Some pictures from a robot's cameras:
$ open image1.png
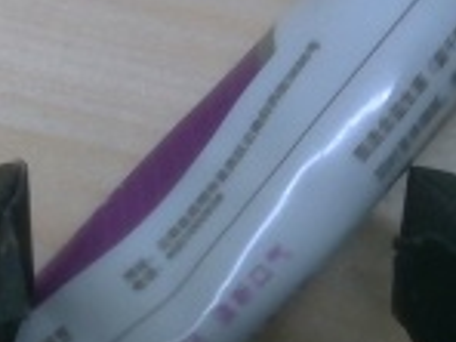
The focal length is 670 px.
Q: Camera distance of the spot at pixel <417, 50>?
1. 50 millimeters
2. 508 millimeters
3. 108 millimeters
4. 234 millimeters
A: 3
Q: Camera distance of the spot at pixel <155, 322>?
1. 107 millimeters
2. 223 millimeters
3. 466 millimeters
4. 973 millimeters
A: 1
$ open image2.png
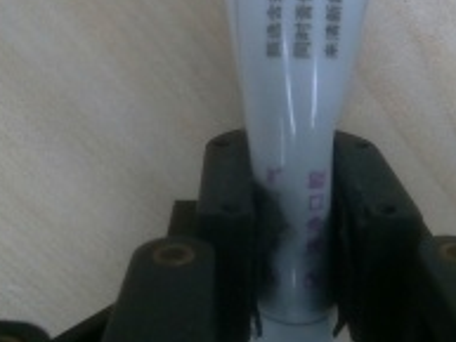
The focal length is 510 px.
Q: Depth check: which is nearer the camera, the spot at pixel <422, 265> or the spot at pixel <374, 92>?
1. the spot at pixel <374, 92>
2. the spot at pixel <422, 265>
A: 2
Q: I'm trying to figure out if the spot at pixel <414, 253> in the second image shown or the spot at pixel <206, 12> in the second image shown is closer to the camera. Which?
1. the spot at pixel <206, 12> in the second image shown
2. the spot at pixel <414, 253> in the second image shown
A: 2
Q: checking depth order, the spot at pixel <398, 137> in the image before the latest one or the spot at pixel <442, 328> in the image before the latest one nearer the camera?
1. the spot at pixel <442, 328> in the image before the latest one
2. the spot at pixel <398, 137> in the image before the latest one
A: 1
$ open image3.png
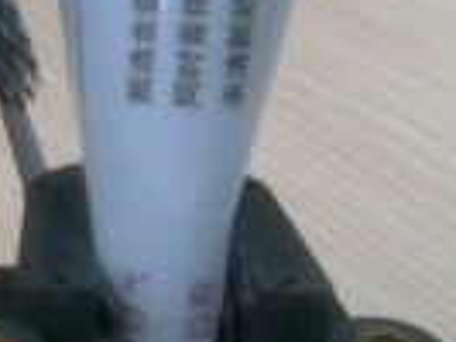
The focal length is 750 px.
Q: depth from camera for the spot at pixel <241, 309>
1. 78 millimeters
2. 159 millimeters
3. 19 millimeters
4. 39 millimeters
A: 1
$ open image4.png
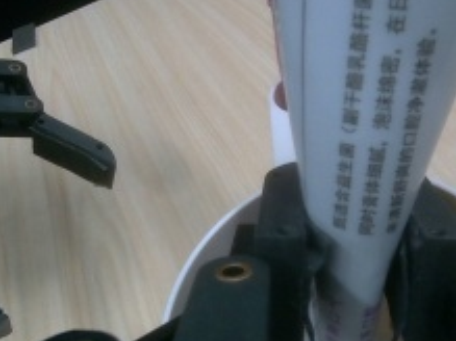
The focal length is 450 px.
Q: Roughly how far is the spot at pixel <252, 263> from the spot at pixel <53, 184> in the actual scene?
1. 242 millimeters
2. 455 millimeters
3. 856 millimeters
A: 1
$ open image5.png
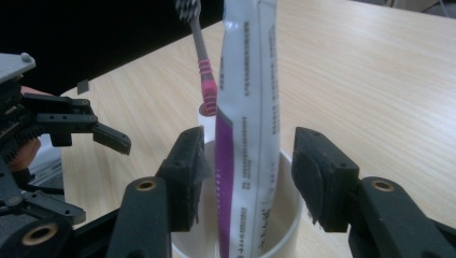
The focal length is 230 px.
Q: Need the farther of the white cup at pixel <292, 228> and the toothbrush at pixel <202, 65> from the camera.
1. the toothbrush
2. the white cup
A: 1
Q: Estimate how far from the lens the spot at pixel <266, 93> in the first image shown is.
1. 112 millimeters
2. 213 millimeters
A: 1
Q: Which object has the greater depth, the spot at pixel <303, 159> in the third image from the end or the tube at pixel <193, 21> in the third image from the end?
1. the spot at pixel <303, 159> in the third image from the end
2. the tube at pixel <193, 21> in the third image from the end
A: 1
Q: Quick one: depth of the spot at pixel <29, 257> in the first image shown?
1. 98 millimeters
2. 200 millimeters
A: 1
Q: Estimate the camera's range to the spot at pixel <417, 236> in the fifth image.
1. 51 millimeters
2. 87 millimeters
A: 1
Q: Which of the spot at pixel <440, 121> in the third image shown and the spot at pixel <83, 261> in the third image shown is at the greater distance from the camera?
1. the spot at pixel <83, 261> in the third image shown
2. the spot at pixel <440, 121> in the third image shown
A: 2
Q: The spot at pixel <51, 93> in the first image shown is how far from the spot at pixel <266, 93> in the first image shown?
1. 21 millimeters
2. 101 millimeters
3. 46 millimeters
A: 3
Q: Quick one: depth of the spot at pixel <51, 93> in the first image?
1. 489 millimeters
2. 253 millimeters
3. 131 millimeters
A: 3
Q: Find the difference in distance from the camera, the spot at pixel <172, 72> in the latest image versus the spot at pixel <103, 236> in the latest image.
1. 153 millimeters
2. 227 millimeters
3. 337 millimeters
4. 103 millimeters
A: 3
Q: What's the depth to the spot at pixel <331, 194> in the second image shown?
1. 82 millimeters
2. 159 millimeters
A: 1
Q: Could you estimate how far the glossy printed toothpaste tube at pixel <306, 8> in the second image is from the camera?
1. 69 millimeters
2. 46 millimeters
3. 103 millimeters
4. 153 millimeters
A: 1
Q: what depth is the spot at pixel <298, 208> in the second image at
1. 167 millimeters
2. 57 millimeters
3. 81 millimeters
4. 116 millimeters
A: 3
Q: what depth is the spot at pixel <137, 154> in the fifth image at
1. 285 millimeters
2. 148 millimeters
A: 1
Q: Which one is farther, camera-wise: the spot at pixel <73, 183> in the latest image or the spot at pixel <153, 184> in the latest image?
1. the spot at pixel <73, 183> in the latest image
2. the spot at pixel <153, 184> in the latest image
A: 1
